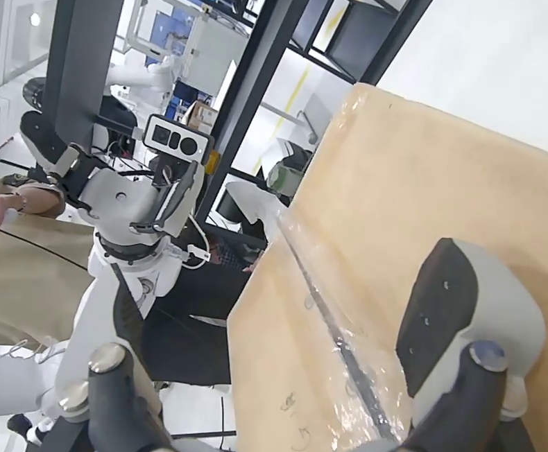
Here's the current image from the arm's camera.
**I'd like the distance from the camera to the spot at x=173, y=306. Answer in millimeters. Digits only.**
820

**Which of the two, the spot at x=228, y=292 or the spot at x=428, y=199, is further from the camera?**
spot at x=228, y=292

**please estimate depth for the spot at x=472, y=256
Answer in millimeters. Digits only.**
85

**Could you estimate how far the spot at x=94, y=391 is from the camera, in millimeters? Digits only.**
74

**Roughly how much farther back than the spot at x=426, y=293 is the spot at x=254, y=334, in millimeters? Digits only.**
173

